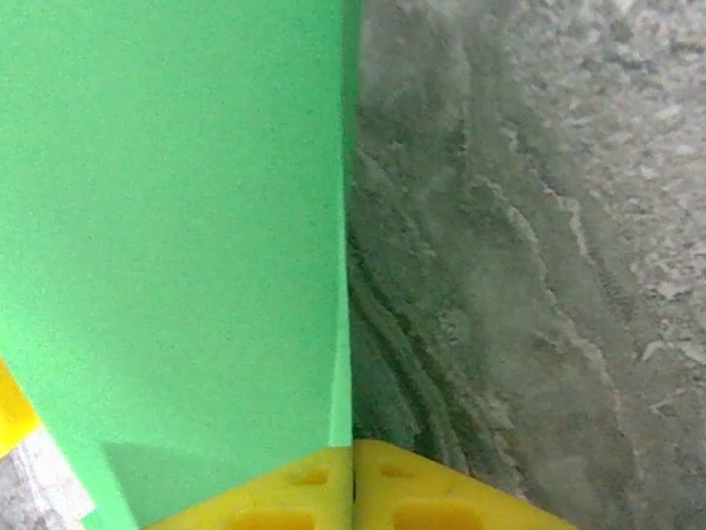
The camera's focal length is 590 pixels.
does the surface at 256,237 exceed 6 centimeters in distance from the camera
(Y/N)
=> Y
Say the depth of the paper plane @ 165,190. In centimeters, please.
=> 9.2 centimeters
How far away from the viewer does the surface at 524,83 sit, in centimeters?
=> 8.3 centimeters
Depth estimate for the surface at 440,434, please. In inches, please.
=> 4.2 inches
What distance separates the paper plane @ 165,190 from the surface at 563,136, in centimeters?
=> 6.0 centimeters
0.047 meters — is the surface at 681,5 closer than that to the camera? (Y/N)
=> N
